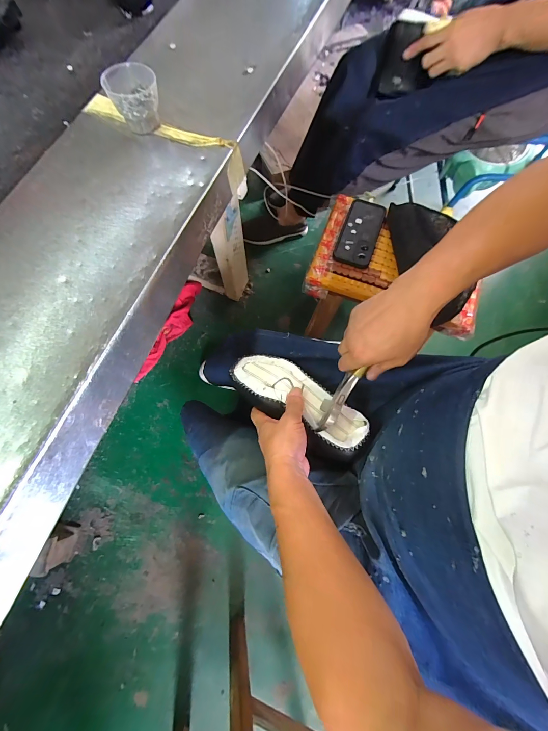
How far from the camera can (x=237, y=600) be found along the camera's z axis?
852 millimetres

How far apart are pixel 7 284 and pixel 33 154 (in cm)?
24.6

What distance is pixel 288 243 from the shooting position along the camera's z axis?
1195 mm

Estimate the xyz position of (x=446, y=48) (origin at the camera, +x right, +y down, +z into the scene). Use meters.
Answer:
(0.367, -0.672, 0.618)

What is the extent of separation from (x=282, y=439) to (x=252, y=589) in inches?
29.85

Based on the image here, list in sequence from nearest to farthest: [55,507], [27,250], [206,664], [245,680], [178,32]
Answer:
[55,507] → [27,250] → [178,32] → [245,680] → [206,664]

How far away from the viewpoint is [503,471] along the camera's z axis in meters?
0.226

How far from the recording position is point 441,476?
274mm

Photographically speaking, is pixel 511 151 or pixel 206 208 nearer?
pixel 206 208

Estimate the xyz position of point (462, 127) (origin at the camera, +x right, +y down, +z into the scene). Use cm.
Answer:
(43.0, -54.4, 66.7)

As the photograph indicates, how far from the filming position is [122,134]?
39.2cm

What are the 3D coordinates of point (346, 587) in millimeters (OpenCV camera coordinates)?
(63, 193, 254)

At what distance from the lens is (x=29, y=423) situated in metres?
0.290

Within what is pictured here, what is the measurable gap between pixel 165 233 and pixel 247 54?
38.3cm

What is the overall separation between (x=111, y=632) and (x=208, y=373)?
81.1cm

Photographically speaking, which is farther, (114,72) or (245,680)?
(245,680)

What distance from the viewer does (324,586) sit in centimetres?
25.3

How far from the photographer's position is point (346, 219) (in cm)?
65.5

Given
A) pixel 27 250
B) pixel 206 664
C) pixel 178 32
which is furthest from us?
pixel 206 664

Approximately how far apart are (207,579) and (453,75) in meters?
1.423

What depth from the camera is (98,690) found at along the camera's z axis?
2.497 ft

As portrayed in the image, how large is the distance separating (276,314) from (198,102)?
2.388 feet

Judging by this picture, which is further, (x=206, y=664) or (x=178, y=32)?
(x=206, y=664)
